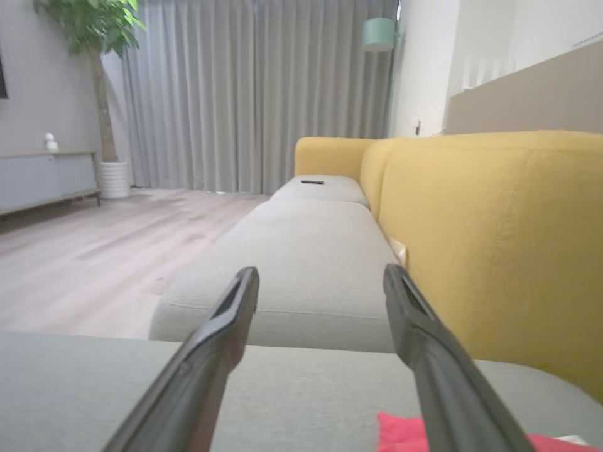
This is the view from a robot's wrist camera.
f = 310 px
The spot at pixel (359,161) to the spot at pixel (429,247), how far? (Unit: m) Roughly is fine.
approx 2.15 m
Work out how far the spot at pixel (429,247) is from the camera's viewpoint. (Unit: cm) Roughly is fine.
69 cm from the camera.
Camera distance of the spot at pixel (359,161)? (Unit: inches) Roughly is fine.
Depth: 108 in.
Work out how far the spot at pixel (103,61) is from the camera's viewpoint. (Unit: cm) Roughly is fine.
Roughly 337 cm.
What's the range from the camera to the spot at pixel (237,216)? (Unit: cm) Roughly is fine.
Roughly 267 cm from the viewpoint.
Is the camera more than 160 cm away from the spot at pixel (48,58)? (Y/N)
Y
